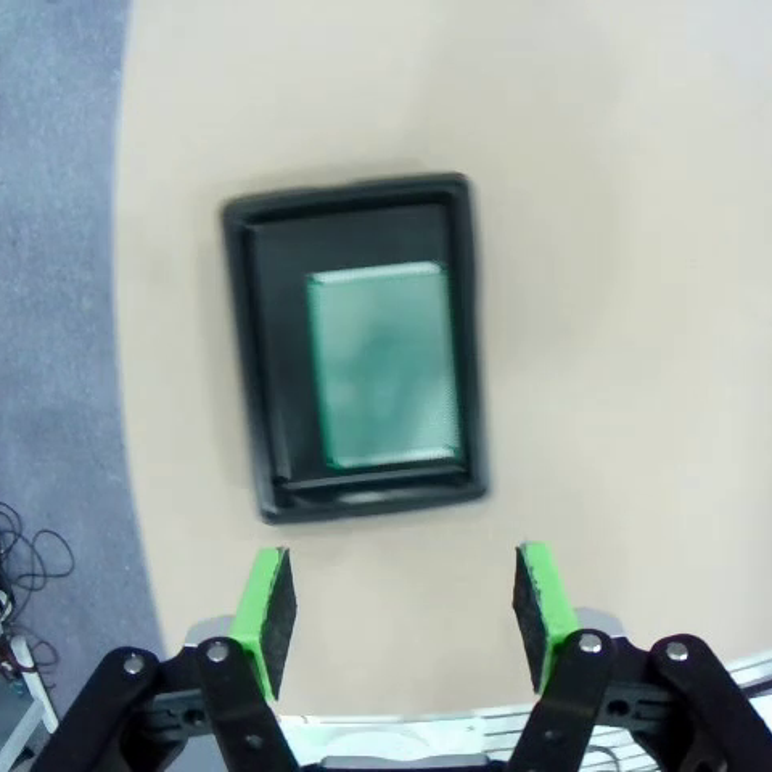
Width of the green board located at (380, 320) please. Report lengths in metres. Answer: 0.082 metres
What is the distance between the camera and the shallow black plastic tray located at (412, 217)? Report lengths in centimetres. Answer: 32.5 centimetres
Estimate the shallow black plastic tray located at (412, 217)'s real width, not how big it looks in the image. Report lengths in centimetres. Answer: 13.0 centimetres
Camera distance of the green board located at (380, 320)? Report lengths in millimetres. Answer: 338 millimetres
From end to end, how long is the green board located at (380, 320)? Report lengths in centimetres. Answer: 11.9 centimetres
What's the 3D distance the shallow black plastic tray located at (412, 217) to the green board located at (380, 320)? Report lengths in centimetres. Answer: 6.3 centimetres
